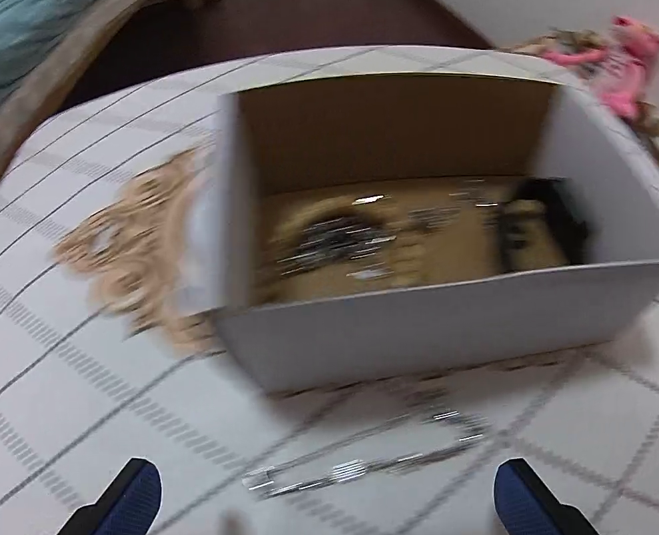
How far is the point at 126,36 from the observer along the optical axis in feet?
5.660

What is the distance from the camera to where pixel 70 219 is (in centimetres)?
23.9

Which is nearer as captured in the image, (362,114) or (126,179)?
(362,114)

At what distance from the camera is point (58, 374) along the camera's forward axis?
0.172 metres

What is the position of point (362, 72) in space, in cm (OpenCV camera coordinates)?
(2.7, -16.6, 31.8)

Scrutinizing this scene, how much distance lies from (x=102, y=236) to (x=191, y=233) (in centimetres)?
6.4

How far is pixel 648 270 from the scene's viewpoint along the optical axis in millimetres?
115

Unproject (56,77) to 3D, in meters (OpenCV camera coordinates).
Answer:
(-0.451, -0.349, 0.527)

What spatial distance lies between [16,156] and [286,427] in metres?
0.375

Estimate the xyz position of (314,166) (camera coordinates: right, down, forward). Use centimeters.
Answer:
(-0.8, -5.5, 21.6)

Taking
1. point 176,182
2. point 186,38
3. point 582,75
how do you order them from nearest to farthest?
point 176,182, point 582,75, point 186,38

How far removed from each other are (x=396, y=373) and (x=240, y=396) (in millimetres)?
66

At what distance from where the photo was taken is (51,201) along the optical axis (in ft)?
0.831

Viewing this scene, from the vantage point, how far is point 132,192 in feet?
0.808

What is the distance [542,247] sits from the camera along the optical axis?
0.657 ft

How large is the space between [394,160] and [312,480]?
166 mm

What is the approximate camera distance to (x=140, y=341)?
181 mm

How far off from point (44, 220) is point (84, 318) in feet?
0.357

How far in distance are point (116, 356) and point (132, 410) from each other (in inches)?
1.21

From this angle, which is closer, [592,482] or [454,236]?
[592,482]

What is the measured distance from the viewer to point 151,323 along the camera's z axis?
0.612ft

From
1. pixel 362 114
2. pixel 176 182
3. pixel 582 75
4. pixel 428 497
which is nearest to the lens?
pixel 428 497
